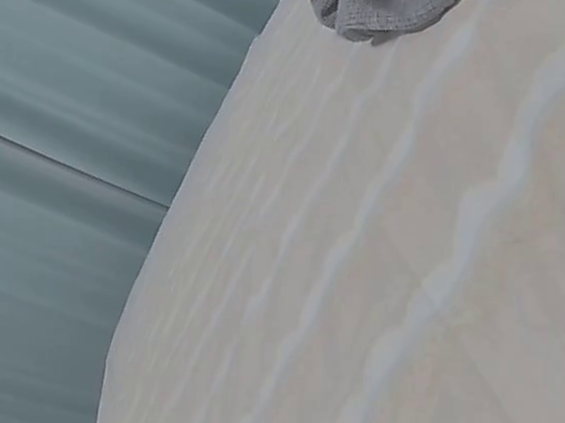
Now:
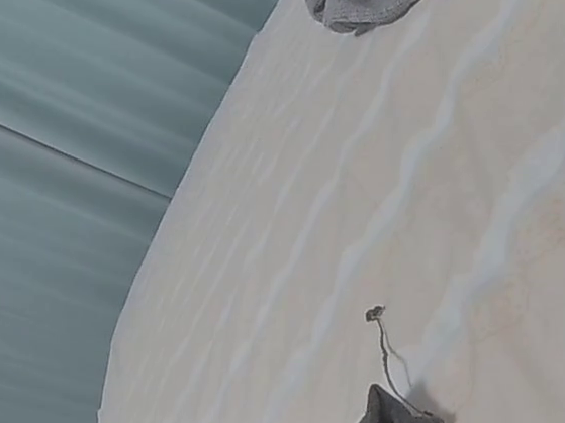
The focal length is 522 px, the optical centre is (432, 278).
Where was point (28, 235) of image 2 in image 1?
[23, 246]
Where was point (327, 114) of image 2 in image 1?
[342, 141]
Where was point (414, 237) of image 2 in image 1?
[481, 345]
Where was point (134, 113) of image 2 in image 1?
[131, 120]
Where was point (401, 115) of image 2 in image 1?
[446, 156]
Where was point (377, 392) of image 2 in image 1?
out of view
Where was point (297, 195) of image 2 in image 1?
[307, 240]
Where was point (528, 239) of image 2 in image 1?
out of view
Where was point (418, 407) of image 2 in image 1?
out of view
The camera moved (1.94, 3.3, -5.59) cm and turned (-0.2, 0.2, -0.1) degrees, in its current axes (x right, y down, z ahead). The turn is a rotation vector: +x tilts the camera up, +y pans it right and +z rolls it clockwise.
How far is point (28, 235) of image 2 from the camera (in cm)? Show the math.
Same point in image 1: (23, 246)
Lens distortion: too large to triangulate
Depth by eye: about 146.5 cm
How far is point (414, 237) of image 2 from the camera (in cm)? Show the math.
Same point in image 1: (481, 345)
Lens distortion: small
With the camera's turn undone = (481, 345) rotated by (0.2, -0.2, 0.1) degrees = (479, 343)
Disparity in y = 343 - 237 = 106 px
Pixels from centre = 343 - 278 = 65 px
Depth = (focal length * move down - pixels from centre * move ahead) / disparity = (522 * 3.3 - 65 * (-5.59)) / 106 = (1722.6 - (-363.35)) / 106 = 2085.95 / 106 = 19.7 cm
